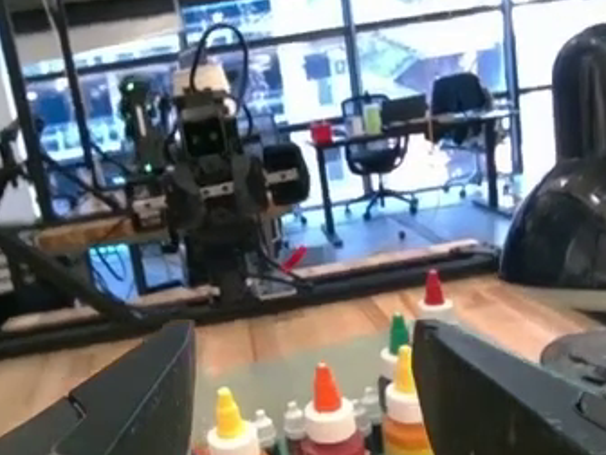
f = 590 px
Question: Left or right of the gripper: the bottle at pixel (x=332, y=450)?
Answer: right

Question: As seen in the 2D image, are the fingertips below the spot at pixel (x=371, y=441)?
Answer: no

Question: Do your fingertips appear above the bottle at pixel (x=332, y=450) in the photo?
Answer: yes

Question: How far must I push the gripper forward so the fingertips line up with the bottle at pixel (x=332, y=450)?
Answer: approx. 6.4 inches

